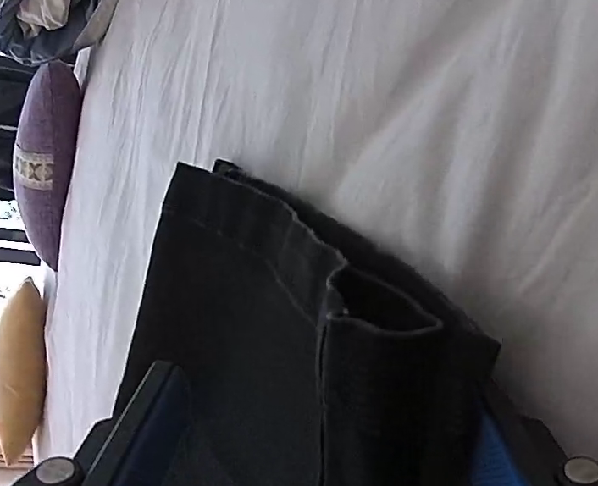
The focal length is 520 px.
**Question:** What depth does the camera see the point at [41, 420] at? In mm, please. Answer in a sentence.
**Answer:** The point at [41, 420] appears at a camera distance of 1063 mm.

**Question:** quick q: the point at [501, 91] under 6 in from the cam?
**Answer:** Yes.

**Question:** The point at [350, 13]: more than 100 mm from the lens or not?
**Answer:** Yes.

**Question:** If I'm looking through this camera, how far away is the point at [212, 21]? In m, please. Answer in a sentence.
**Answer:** The estimated depth of the point at [212, 21] from the camera is 0.314 m.

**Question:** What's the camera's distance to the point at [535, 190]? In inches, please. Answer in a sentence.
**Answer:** Along the camera's viewing axis, the point at [535, 190] is 4.2 in out.

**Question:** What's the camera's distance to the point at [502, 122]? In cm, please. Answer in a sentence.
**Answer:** The camera is separated from the point at [502, 122] by 11.7 cm.

